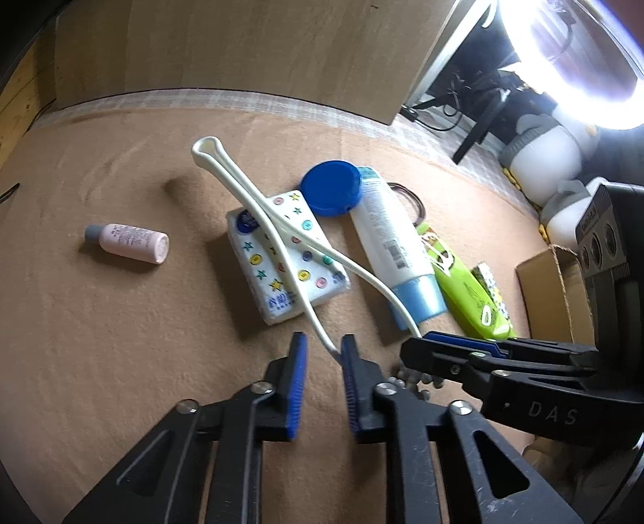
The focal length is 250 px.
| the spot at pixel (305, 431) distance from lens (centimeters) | 13.3 |
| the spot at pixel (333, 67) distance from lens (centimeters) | 21.7 |
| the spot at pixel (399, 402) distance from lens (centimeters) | 6.9 |
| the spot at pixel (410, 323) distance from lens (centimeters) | 15.0 |
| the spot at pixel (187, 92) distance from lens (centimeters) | 21.2 |
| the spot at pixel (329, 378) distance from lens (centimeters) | 15.0 |
